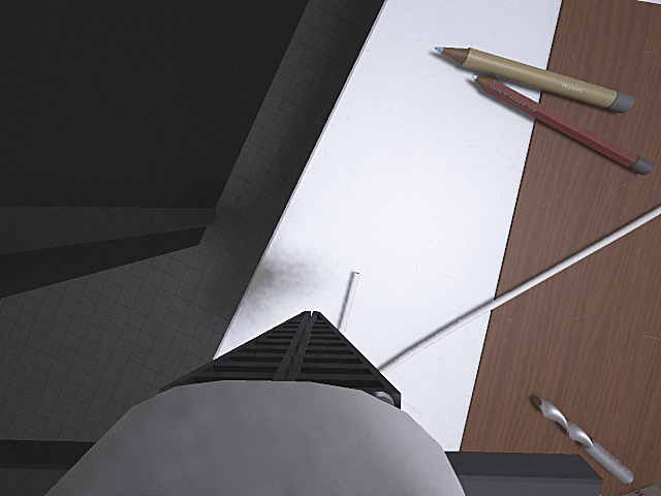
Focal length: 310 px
In this image, the depth of the pencil located at (565,125) is roughly 208 mm.
A string stretched from point (599,200) to the marker located at (540,79) would measure 97 mm.
The camera depth at point (599,200) is 222 mm.
Seen from the camera, point (122,372) lies at a depth of 1066 mm.
The range from the camera to the marker located at (540,79) is 202 mm.
By my estimate, point (60,190) is 414 mm from the camera.
Of the two, point (547,202) and point (48,4), the farther is point (48,4).
